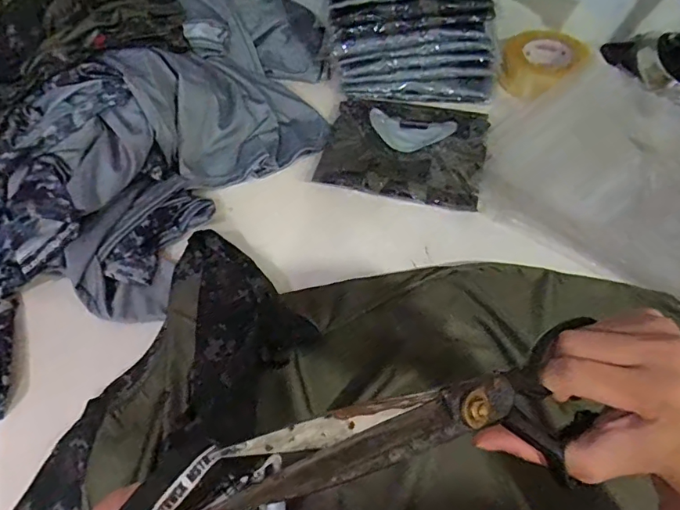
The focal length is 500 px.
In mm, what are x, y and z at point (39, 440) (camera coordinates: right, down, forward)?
(-307, 190, 499)

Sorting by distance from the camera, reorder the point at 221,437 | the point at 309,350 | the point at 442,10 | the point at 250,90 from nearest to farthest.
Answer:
1. the point at 221,437
2. the point at 309,350
3. the point at 442,10
4. the point at 250,90

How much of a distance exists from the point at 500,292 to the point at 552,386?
0.335m

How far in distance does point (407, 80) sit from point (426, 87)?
32 millimetres

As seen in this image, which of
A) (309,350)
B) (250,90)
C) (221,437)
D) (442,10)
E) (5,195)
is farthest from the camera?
(250,90)

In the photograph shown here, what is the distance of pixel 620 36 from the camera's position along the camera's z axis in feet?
2.909

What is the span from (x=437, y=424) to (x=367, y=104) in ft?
2.061

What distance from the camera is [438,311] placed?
1.873ft

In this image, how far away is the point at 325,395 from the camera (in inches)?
20.00

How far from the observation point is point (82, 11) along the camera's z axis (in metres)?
0.664

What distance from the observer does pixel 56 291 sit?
0.565 m

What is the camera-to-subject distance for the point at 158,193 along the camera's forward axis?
2.070 ft

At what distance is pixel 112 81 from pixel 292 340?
396mm

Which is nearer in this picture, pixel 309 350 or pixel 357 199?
pixel 309 350

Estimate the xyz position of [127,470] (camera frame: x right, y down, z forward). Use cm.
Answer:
(-19.8, 20.1, 45.8)

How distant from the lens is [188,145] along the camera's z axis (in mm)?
667

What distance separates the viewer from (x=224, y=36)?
0.785 metres

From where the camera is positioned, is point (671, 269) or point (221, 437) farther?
point (671, 269)

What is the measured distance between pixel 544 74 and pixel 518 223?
0.280 meters

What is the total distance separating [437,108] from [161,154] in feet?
1.349

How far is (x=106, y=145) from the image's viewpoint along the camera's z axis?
1.979 feet

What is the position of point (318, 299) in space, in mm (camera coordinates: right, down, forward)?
(-26, 52, 572)

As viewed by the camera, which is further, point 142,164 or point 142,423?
point 142,164
